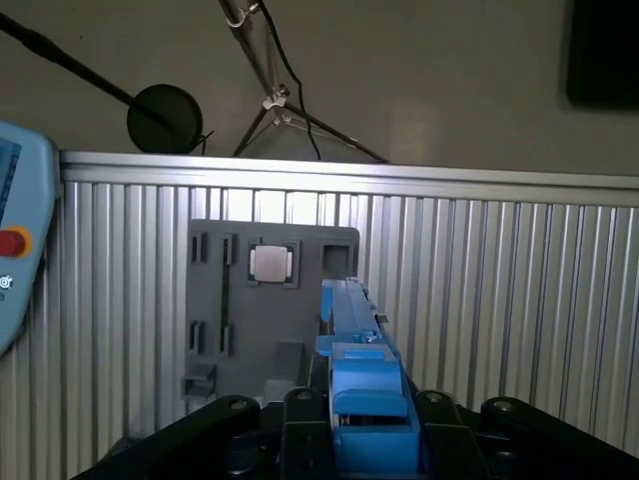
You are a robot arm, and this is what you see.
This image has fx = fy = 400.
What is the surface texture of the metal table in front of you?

It is ribbed, with many parallel grooves running across it.

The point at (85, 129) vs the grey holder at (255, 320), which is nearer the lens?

The grey holder at (255, 320) is the nearer one.

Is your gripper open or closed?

It looks closed.

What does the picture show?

A blue and black gripper reaches over a grey fixture holding a square silver piece on a ribbed metal table, with part of a light blue control pendant at the left and stand bases on the floor beyond.

